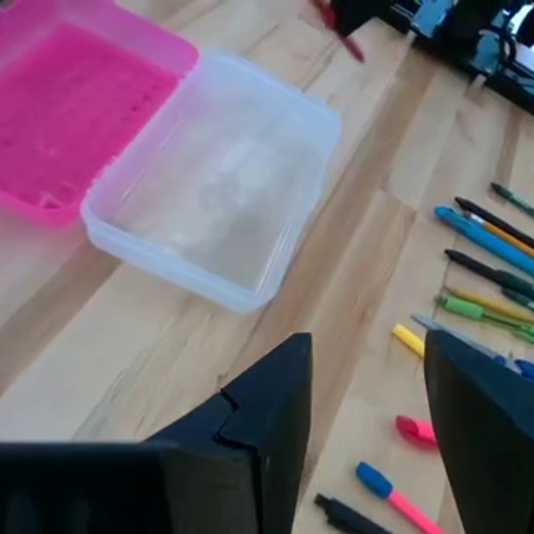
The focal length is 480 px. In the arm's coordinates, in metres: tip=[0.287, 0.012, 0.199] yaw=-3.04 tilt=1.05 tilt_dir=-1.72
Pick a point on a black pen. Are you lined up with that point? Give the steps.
Black pen: at (462, 200)
Where the gripper would land if lowered vertically: (201, 517)
Error right in the image ≈ 0.211 m
Error up in the image ≈ 0.300 m
Image right, in the arm's axes = (cos(yaw), sin(yaw)) = (cos(-3.04), sin(-3.04)) = (-0.995, -0.101)
Image up, in the arm's axes = (-sin(yaw), cos(yaw)) = (0.101, -0.995)
Move = error right · image right + error up · image up = 0.211 · (-0.995, -0.101) + 0.300 · (0.101, -0.995) = (-0.180, -0.320) m
Target = tip + move = (0.287, 0.012) + (-0.180, -0.320) = (0.107, -0.308) m
Length of the move = √((-0.180)² + (-0.320)²) = 0.367 m
Lined up (within 0.02 m)? 0.367 ≥ 0.02, so no
